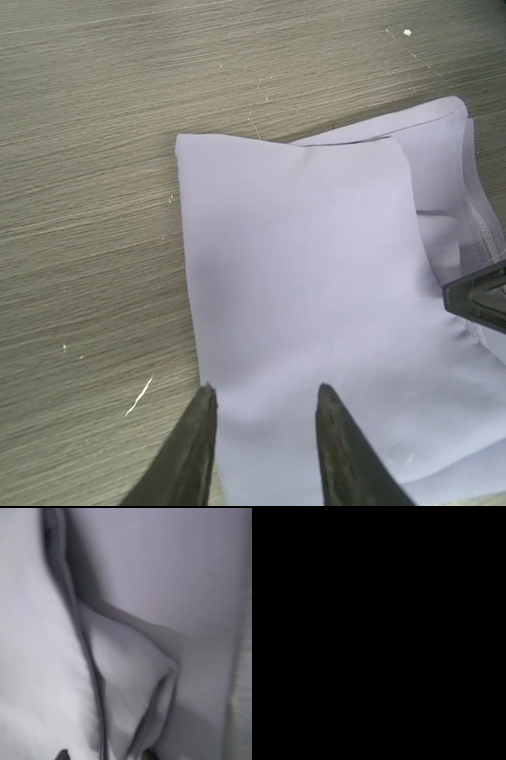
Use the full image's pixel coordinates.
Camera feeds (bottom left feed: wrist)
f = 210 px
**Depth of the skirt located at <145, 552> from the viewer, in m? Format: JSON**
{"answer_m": 0.069}

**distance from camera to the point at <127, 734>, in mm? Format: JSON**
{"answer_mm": 89}

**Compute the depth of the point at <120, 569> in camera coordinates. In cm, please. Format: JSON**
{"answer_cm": 7.5}

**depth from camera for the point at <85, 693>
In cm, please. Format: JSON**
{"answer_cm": 9.7}

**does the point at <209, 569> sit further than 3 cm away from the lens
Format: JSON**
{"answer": true}

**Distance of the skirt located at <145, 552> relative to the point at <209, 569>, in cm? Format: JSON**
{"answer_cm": 2.0}

